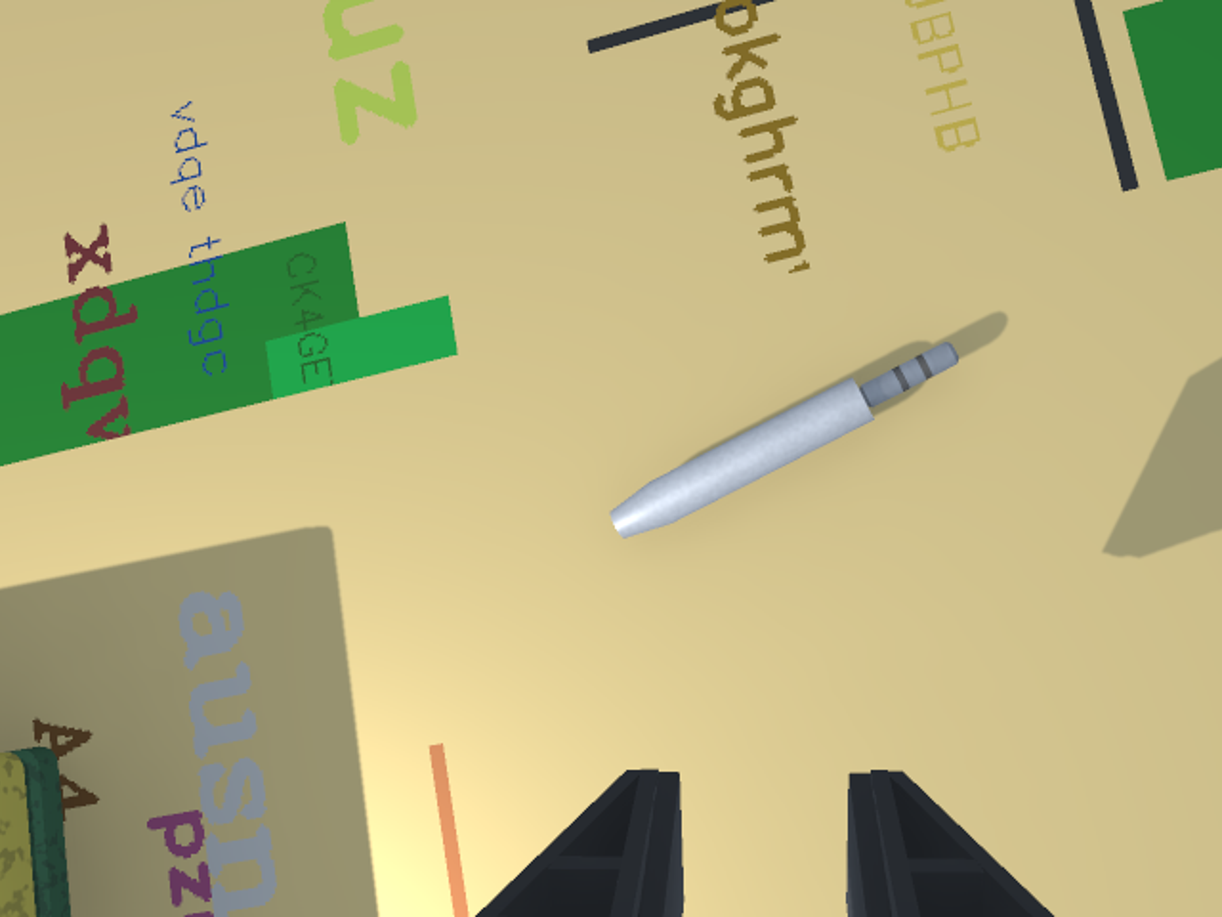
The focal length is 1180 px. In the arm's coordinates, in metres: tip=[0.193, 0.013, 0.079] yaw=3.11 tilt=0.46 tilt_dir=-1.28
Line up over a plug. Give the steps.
Plug: pixel (772, 446)
Going straight down, the gripper lands at: (807, 782)
Error right in the picture: about -0.002 m
Error up in the picture: about 0.046 m
Picture right, in the arm's axes = (cos(yaw), sin(yaw)) = (cos(3.11), sin(3.11)) = (-1.000, 0.032)
Picture up, in the arm's axes = (-sin(yaw), cos(yaw)) = (-0.032, -1.000)
Move = error right * picture right + error up * picture up = -0.002 * (-1.000, 0.032) + 0.046 * (-0.032, -1.000) = (0.001, -0.046) m
Goal = tip + move = (0.193, 0.013) + (0.001, -0.046) = (0.194, -0.033) m
Length of the move = sqrt(0.001^2 + (-0.046)^2) = 0.046 m
Lined up already (within 0.02 m)? 0.046 >= 0.02, so no
